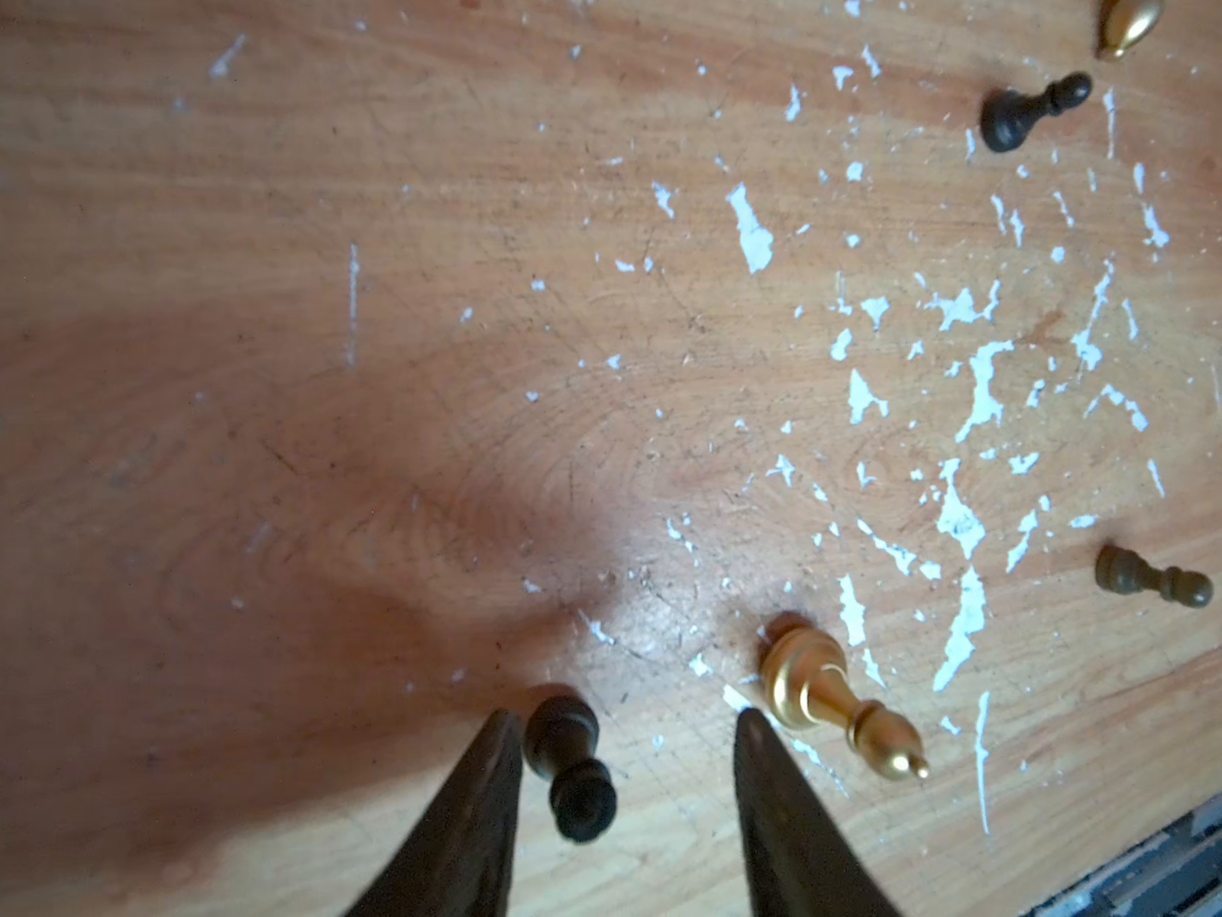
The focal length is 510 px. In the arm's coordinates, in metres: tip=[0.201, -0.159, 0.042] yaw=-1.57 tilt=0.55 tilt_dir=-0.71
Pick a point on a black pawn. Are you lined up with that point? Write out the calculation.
Black pawn: at (567, 766)
Where the gripper would land: (581, 665)
Offset right in the image ≈ -0.007 m
Offset up in the image ≈ -0.012 m
Image right, in the arm's axes = (cos(yaw), sin(yaw)) = (cos(-1.57), sin(-1.57)) = (0.001, -1.000)
Image up, in the arm's axes = (-sin(yaw), cos(yaw)) = (1.000, 0.001)
Move = offset right · image right + offset up · image up = -0.007 · (0.001, -1.000) + (-0.012) · (1.000, 0.001) = (-0.012, 0.007) m
Target = tip + move = (0.201, -0.159) + (-0.012, 0.007) = (0.189, -0.152) m
Distance to move = √((-0.012)² + 0.007²) = 0.014 m
Lined up (within 0.02 m)? 0.014 < 0.02, so yes
